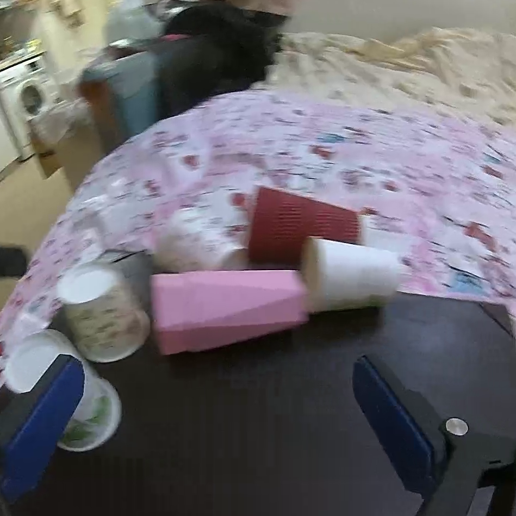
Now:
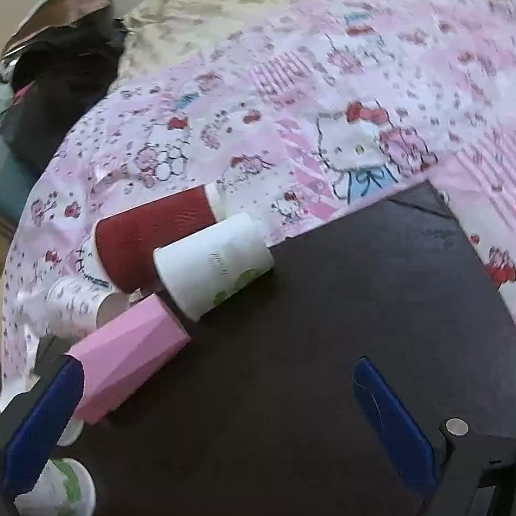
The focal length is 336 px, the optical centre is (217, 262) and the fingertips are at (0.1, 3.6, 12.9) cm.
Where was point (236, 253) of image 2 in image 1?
[379, 277]
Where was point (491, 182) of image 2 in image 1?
out of view
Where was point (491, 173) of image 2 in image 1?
out of view
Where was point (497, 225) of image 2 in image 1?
out of view
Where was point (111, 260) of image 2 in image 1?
[261, 221]
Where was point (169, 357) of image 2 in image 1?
[275, 331]
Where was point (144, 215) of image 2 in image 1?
[307, 205]
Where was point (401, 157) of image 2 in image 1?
[494, 280]
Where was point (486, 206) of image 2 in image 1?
out of view
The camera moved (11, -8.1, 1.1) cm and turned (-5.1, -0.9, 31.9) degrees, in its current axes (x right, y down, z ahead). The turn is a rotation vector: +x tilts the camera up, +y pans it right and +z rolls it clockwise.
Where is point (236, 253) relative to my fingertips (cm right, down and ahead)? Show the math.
Match in image 1: (379, 277)
Lens distortion: too large to triangulate
Depth ≈ 25.3 cm
Right of the camera = (x - centre x) * depth / focal length = (236 - 217) * 25.3 / 336 = 1.4 cm
Down from the camera = (y - centre y) * depth / focal length = (253 - 262) * 25.3 / 336 = -0.7 cm
Offset = (right, down, depth) - fingertips = (1.4, -0.7, 25.3) - (0.1, 3.6, 12.9) = (1.3, -4.3, 12.4) cm
If I closed now, would that point be between the fingertips? no
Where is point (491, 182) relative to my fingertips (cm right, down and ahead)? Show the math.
Match in image 1: out of view, so can't triangulate
Depth ≈ 20.0 cm
Right of the camera ≈ 22.4 cm
Down from the camera ≈ -6.5 cm
Offset = (right, down, depth) - fingertips = (22.4, -6.5, 20.0) - (0.1, 3.6, 12.9) = (22.3, -10.1, 7.1) cm
If I closed now, would that point be between the fingertips? no
